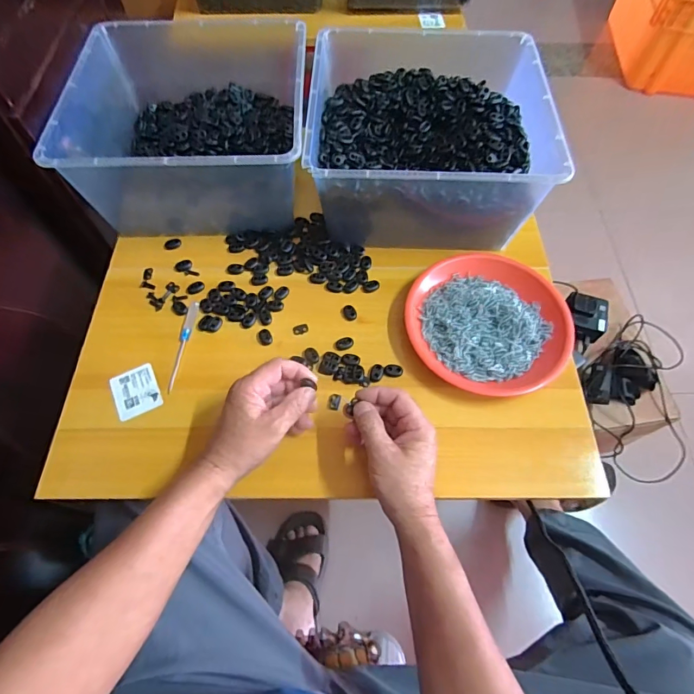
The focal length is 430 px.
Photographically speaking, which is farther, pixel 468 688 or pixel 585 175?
pixel 585 175

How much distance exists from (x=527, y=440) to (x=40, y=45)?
0.722m

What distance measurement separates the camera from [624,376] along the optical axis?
77.1 centimetres

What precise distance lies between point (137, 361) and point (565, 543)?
2.165 feet

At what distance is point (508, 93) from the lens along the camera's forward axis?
63.9 cm

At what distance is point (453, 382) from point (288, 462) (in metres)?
0.204

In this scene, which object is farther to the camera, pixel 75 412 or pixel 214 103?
pixel 214 103

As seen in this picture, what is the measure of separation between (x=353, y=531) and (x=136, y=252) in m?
0.642

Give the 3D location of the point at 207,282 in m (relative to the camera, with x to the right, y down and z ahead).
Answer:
(-0.184, -0.086, 0.573)

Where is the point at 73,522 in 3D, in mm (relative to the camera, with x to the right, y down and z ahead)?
(-380, 243, 600)

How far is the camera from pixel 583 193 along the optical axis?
1.589m

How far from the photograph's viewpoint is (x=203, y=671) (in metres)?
0.436

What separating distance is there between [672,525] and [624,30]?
1.753 m

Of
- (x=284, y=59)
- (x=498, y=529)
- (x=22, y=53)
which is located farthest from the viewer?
(x=498, y=529)

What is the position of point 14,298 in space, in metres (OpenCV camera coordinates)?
(-0.443, -0.064, 0.578)

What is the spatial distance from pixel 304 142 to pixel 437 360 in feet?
0.969

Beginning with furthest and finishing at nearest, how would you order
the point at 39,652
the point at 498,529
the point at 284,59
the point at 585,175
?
the point at 585,175 → the point at 498,529 → the point at 284,59 → the point at 39,652

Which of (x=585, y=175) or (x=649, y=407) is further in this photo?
(x=585, y=175)

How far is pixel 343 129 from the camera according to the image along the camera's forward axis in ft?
1.867

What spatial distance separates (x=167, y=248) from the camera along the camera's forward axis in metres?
0.600

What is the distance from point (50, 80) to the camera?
534mm

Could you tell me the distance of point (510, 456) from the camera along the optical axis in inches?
18.24

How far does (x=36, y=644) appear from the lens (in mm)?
310
